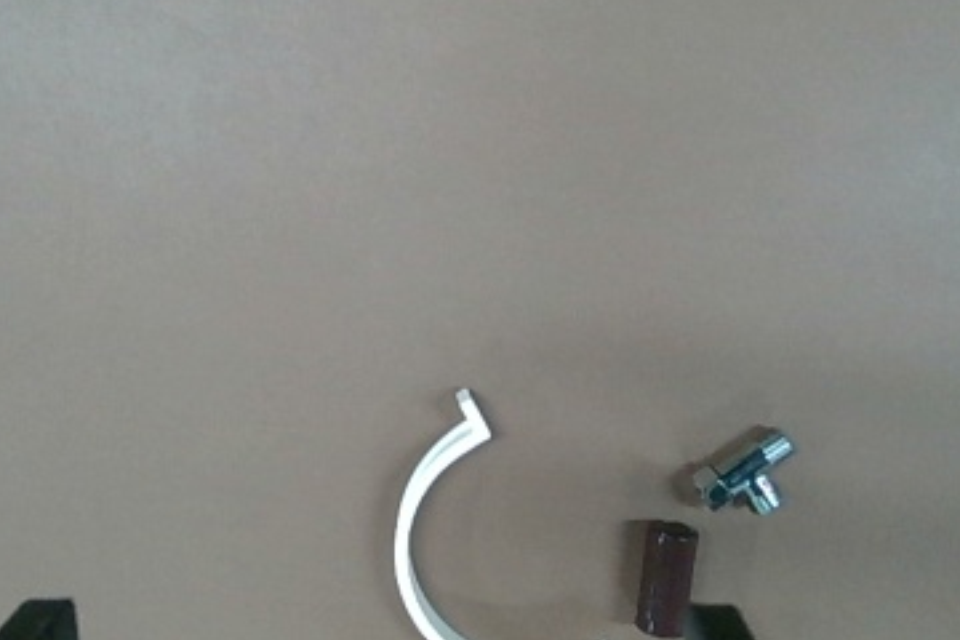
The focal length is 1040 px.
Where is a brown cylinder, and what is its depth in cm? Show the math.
Position in the image: (670, 542)
Edges: (657, 636), (674, 522)
Span in pixels = √((674 − 657)² + (636 − 522)²) = 115 px
Physical span ≈ 6.6 cm
Distance = focal length × physical span / span in pixels = 1040 × 6.6 / 115 = 59.7 cm
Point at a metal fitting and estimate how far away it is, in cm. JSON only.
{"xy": [732, 481], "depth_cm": 58.7}
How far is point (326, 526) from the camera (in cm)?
60.8
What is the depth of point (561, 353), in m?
0.60
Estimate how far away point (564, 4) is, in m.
0.58
